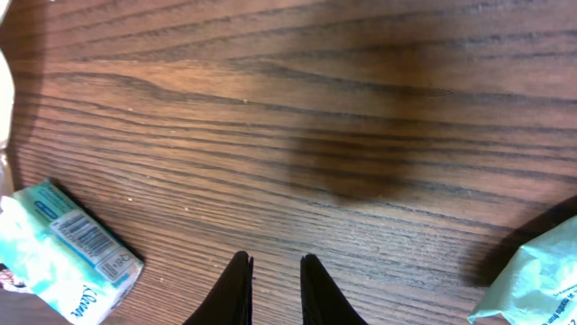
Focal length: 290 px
To line up on the teal wipes pack @ (77, 267), the camera view shows the gripper should go down.
To line up with the teal wipes pack @ (77, 267), the gripper must shift left.
Lining my fingers up with the soft green-and-blue tissue pack @ (532, 293) takes a sideways move of 7.3 cm to the right.
